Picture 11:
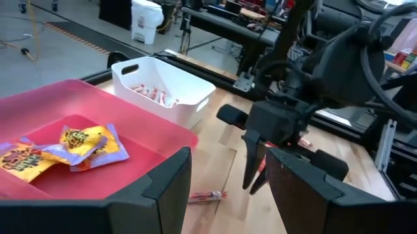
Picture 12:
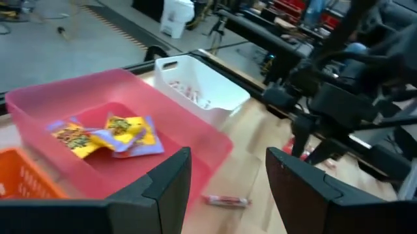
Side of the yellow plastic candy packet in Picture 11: left.
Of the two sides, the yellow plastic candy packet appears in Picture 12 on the left.
